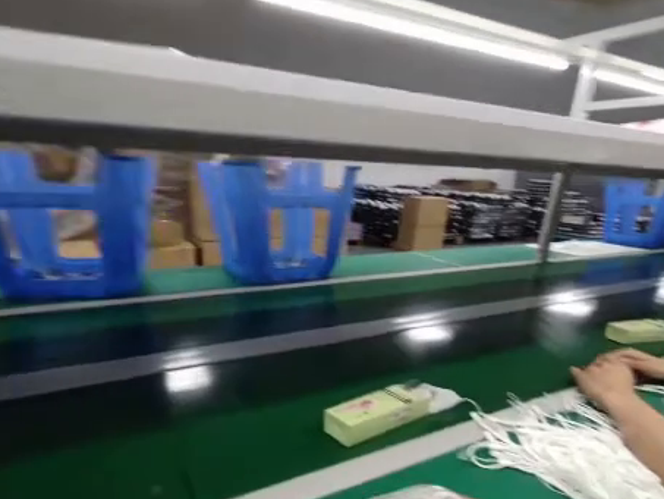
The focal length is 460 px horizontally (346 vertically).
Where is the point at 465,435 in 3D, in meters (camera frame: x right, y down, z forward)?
(0.176, 0.323, 0.556)

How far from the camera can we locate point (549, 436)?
53.2 centimetres

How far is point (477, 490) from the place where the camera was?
459 millimetres

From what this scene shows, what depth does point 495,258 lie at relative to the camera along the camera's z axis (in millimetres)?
1739

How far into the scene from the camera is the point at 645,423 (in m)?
0.51

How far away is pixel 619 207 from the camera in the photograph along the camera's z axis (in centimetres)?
261.1

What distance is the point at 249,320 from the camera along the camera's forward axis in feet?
4.67

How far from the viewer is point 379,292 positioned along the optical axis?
1502 millimetres

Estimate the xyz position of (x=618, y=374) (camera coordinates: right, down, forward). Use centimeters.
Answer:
(44.2, 25.3, 64.6)

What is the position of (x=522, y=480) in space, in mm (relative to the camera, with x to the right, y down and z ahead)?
(215, 346, 464)

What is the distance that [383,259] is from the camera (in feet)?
5.15

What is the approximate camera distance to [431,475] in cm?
48.0
